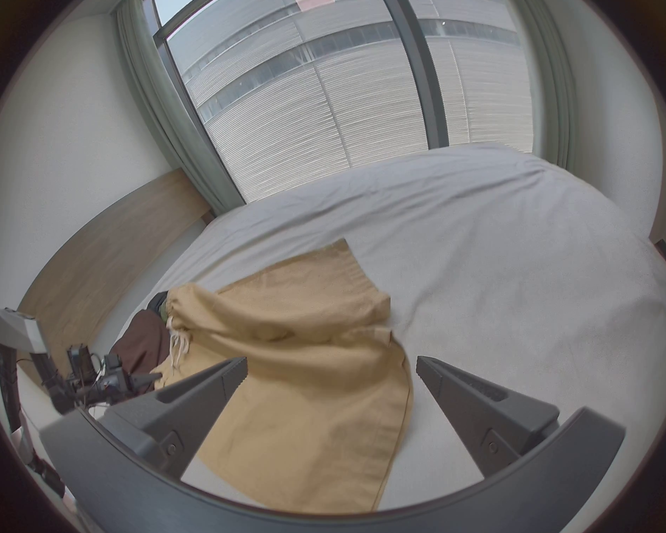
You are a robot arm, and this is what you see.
1. From the camera's point of view, is point [380, 307] or point [383, 379] farther away?
point [380, 307]
2. What distance is point [247, 328] from the camera at in cm?
24.2
3. What's the depth to point [184, 351] in cm?
28.7
